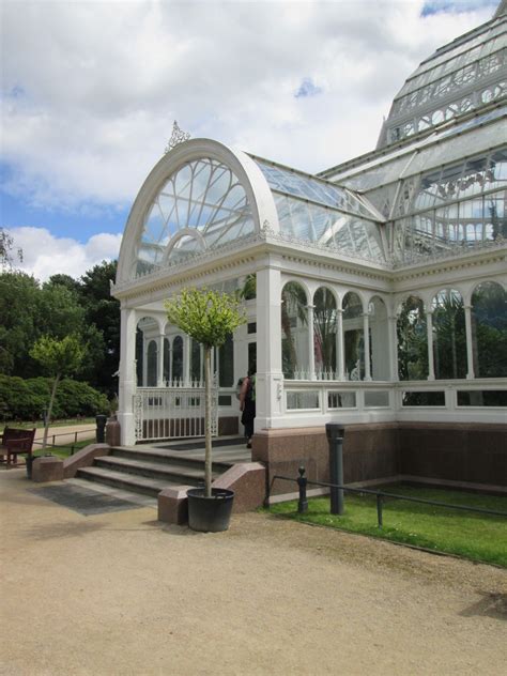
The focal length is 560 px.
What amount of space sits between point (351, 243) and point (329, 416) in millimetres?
3843

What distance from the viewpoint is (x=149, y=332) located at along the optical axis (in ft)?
55.0

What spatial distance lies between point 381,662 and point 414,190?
10918mm

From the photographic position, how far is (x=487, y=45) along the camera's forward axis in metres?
18.4

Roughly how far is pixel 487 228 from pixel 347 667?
30.8ft

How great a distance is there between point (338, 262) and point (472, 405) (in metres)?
3.81

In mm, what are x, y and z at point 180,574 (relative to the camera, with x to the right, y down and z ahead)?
(-748, 2419, 5703)

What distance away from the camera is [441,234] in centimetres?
1187

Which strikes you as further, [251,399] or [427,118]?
[427,118]

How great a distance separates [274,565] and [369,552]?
1.24 m

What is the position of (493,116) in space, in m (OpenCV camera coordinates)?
(5.94, -5.49, 13.80)

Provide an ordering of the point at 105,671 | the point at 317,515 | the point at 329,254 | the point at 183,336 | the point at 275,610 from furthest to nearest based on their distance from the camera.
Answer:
1. the point at 183,336
2. the point at 329,254
3. the point at 317,515
4. the point at 275,610
5. the point at 105,671

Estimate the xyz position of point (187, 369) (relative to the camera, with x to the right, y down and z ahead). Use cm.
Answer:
(-183, 88, 1557)

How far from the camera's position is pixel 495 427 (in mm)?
10367

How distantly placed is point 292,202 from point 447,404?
5.06m

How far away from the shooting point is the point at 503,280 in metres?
10.7

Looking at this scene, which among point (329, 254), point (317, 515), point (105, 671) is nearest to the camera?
point (105, 671)

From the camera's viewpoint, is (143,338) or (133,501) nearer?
(133,501)

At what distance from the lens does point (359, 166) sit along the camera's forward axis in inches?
640

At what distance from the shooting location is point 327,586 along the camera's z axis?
5410 millimetres

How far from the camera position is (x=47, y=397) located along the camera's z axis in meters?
29.4

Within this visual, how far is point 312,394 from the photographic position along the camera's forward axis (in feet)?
33.7
